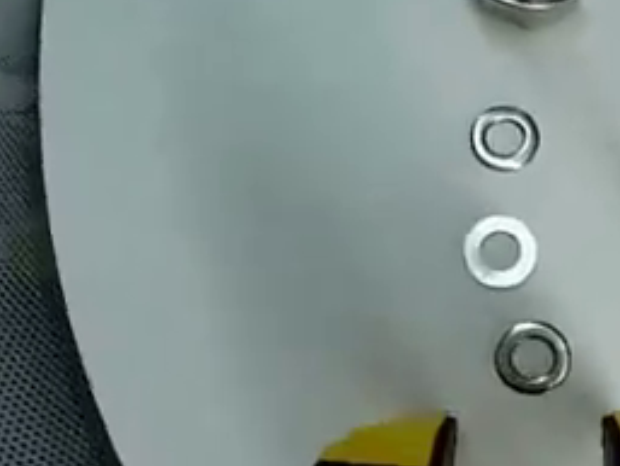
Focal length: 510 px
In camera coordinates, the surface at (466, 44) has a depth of fourteen centimetres.
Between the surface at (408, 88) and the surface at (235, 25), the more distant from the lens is the surface at (235, 25).
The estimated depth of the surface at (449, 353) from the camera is twelve centimetres.
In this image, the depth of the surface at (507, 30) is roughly fourteen centimetres.
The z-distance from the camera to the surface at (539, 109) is thirteen centimetres.
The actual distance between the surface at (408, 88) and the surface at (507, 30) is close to four centimetres.
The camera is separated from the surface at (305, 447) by thirteen centimetres.
